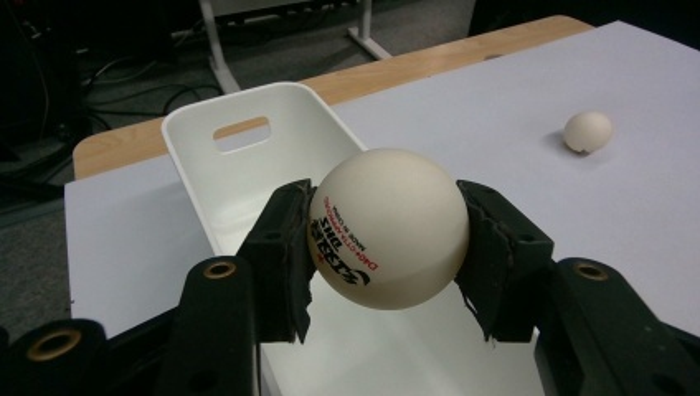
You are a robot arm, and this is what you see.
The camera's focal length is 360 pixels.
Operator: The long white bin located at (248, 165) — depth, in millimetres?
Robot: 274
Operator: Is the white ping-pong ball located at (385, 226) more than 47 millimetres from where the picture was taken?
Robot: yes
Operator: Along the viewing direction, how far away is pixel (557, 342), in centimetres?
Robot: 6.7
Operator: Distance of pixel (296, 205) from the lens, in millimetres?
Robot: 91
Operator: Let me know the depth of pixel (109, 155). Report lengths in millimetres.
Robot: 367
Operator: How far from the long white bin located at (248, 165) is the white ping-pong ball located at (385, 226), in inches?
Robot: 8.4
